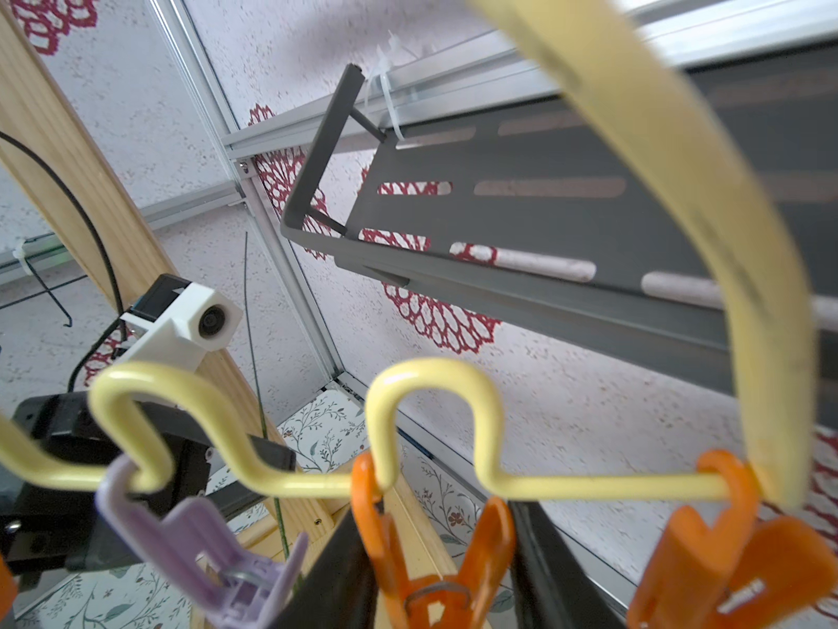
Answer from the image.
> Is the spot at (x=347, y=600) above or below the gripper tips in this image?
Below
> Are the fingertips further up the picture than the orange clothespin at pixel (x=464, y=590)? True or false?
True
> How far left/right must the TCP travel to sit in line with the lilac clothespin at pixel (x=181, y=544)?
8 cm left
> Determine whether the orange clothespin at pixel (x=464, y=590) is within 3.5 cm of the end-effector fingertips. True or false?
True
